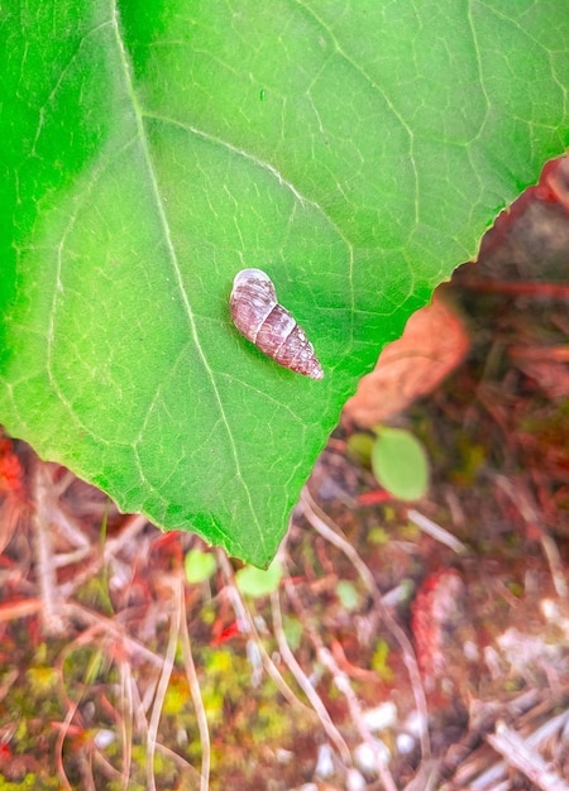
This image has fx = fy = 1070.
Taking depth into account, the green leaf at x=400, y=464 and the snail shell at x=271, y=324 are 5.7 centimeters apart.
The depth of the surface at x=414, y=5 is 12.5 centimeters.
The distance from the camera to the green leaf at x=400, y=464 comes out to 17.3 centimeters.
